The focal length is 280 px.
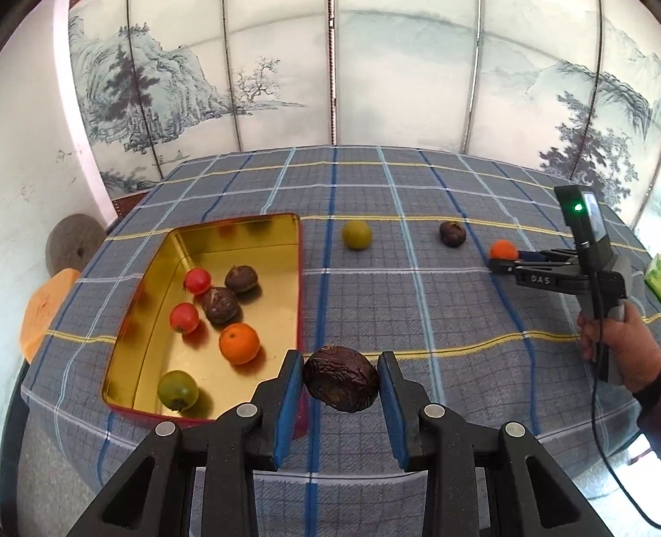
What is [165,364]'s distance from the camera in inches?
9.06

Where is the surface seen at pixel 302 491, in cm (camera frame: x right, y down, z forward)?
(-2.2, 15.9, 14.9)

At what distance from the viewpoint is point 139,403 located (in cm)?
19.4

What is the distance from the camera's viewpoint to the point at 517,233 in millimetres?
370

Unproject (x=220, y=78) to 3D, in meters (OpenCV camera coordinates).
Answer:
(-0.482, -0.834, 0.917)

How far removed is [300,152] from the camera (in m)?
0.616

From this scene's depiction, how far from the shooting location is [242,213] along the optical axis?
1.361 ft

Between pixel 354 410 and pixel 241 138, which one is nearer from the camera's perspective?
pixel 354 410

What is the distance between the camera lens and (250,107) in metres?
0.986

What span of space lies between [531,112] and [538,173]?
0.345 meters

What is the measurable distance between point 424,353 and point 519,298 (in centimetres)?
15.1

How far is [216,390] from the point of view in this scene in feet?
0.700

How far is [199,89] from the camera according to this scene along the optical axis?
943 millimetres

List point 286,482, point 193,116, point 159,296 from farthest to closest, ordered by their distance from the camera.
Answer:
1. point 193,116
2. point 159,296
3. point 286,482

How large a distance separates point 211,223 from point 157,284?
101mm

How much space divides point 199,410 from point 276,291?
5.94 inches

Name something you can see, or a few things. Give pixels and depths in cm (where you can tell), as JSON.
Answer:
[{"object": "tin", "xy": [293, 234]}, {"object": "wrinkly dark fruit", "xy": [340, 378], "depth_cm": 9.7}]
